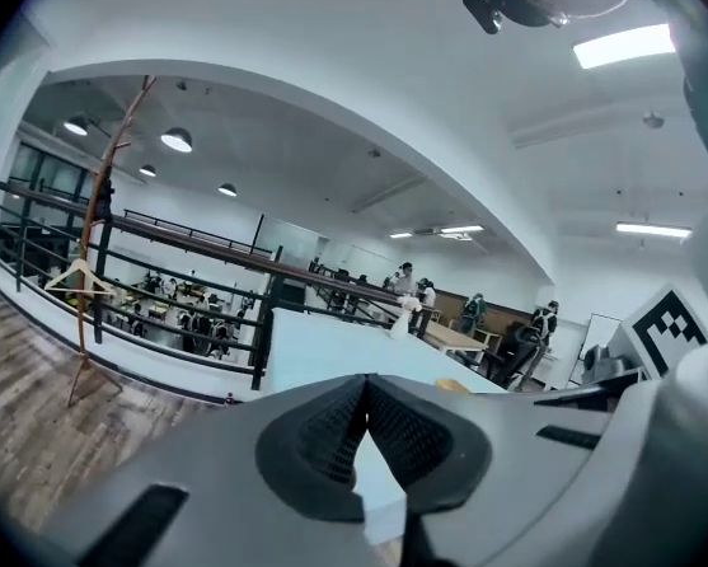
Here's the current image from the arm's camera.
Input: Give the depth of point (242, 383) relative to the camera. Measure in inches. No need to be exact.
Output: Approx. 47 in
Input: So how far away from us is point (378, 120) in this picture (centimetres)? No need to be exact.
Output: Approx. 113 cm
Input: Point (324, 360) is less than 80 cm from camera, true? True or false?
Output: True
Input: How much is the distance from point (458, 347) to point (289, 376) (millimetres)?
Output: Approx. 1604 mm
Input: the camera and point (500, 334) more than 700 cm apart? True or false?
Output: False
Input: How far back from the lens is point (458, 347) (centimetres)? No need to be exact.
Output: Approx. 158 cm
